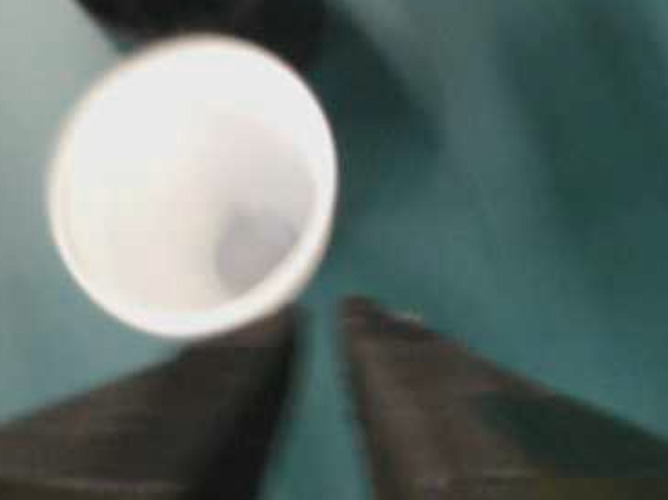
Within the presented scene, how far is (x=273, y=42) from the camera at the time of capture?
36.1 centimetres

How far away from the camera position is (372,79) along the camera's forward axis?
381 millimetres

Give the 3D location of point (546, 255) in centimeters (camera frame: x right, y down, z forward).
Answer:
(6.5, 0.2, 35.1)

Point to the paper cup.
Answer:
[192,186]

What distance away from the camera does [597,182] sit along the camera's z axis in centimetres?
35.6

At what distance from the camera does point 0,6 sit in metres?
0.418

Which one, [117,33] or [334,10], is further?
[334,10]

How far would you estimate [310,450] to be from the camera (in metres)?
0.347

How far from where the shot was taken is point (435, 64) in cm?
37.9

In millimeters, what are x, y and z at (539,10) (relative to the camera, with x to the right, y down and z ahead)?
(67, -79, 378)

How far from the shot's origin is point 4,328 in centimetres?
37.8

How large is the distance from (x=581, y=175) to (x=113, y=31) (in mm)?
149

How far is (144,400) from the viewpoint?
0.275 ft

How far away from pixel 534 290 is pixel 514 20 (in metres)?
0.093

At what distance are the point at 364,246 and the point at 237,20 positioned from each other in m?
0.080

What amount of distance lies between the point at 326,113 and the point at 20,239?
111mm

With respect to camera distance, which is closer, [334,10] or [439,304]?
[439,304]
